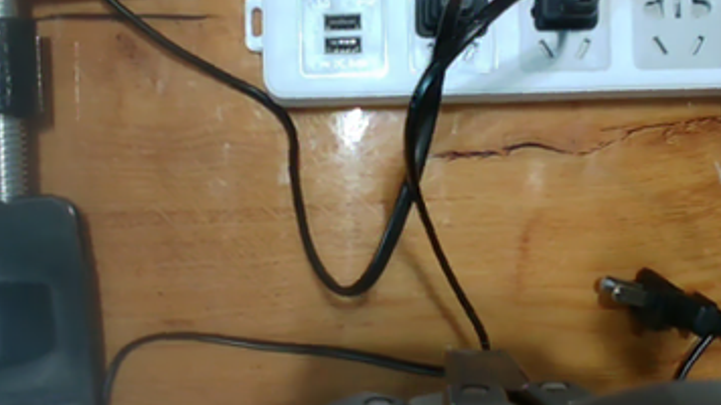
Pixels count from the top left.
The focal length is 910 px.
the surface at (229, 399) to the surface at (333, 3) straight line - 6.5 in.
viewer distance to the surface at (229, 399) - 14.8 in.
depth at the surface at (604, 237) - 14.9 in.
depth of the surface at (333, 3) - 13.6 in.
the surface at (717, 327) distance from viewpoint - 14.3 in.
